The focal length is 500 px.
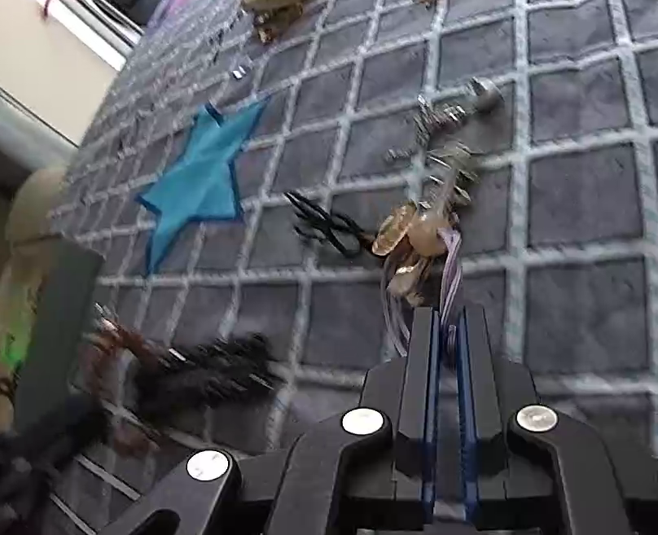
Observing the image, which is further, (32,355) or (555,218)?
(32,355)

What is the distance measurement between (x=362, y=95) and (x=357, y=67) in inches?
0.96

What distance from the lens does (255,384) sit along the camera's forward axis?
196mm

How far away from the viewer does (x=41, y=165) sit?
40.58 inches

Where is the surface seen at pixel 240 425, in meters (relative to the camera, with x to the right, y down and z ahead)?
(-0.038, 0.064, 0.195)

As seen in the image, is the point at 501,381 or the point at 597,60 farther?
the point at 597,60

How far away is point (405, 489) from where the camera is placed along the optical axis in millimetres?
68

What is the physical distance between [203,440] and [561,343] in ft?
0.50

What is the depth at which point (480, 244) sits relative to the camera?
0.16 m

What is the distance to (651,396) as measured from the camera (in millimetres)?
107

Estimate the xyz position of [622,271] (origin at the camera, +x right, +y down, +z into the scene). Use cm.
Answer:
(8.1, 0.3, 12.4)

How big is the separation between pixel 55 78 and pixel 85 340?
110.8cm

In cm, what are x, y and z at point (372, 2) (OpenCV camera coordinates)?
(2.0, -15.3, 26.1)

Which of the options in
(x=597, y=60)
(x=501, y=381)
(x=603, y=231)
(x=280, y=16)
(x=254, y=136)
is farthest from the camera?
(x=280, y=16)

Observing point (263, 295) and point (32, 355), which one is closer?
point (263, 295)

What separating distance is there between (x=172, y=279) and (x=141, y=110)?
0.23 m

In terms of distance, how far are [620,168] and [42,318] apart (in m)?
0.34

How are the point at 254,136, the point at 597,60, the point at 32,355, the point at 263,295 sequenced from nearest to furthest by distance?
the point at 597,60, the point at 263,295, the point at 254,136, the point at 32,355

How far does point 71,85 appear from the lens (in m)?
1.16

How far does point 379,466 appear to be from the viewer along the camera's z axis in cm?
7.4

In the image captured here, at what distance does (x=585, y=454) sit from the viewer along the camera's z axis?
6.1 centimetres

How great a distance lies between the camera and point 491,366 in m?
0.09

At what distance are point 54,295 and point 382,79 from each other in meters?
0.26
